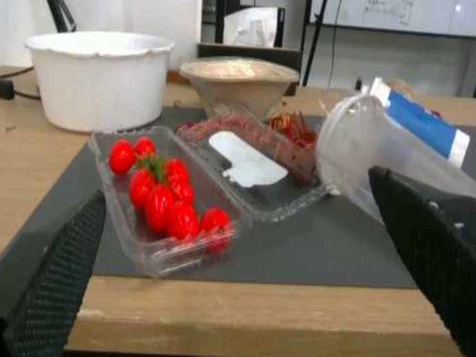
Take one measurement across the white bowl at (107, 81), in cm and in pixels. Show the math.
True size: about 17.8 cm
Edges: (38, 81), (165, 81)
Size in the image = 165 - 38 = 127 px
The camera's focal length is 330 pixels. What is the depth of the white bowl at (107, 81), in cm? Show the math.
Distance from the camera = focal length * true size / size in the image = 330 * 17.8 / 127 = 46.3 cm
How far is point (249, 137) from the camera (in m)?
0.402
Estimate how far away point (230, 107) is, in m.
0.491
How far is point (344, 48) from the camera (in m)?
2.853
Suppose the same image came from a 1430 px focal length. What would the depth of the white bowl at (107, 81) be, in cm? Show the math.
Distance from the camera = focal length * true size / size in the image = 1430 * 17.8 / 127 = 200.4 cm
